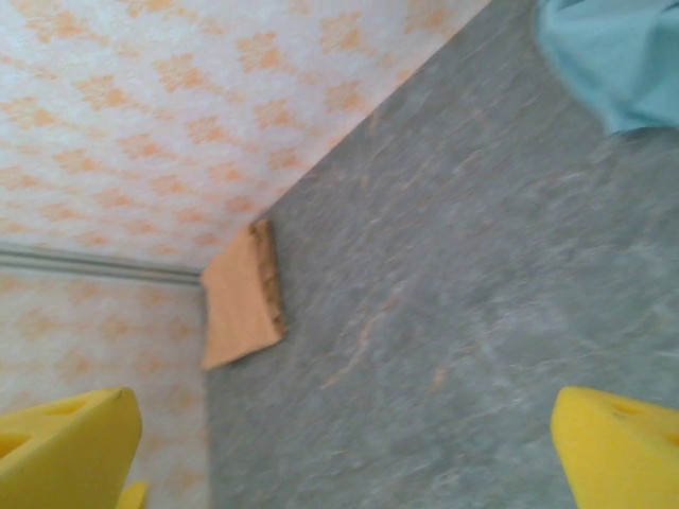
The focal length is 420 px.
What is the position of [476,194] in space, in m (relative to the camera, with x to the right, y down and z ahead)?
(0.131, -0.055, 0.407)

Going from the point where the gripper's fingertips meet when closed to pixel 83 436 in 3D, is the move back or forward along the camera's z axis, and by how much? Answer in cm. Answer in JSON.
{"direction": "back", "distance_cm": 1.9}

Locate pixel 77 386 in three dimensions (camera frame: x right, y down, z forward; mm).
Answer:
(-463, 236, 715)

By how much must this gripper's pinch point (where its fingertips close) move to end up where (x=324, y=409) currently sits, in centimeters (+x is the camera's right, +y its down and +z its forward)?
(-2.6, 16.8, 43.6)

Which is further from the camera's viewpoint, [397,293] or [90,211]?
[90,211]

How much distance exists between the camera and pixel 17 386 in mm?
663

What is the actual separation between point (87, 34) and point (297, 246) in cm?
35.7

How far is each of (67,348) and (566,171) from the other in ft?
2.668

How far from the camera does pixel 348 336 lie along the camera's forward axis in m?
0.515

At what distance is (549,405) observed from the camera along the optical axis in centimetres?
32.8

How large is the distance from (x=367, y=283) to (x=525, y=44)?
0.981 ft

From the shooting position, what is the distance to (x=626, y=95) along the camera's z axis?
282mm

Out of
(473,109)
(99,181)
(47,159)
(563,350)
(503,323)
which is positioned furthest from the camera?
(99,181)

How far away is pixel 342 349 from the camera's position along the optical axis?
0.521 meters

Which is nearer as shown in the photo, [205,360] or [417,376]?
[417,376]

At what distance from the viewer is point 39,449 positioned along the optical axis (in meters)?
0.065

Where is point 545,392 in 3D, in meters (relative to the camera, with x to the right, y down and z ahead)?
(0.162, 0.114, 0.331)

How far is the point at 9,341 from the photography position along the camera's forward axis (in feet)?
2.227

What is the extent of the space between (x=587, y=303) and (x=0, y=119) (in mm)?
644

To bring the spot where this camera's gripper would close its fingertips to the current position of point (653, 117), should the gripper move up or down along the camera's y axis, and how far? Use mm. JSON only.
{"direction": "up", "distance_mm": 127}

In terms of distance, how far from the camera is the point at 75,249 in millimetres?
765

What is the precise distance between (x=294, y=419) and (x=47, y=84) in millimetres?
505

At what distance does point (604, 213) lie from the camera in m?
0.319

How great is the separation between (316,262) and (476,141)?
273mm

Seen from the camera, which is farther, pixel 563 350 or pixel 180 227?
pixel 180 227

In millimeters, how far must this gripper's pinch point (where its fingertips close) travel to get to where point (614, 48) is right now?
292

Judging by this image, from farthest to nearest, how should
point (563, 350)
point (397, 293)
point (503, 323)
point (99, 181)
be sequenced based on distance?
point (99, 181), point (397, 293), point (503, 323), point (563, 350)
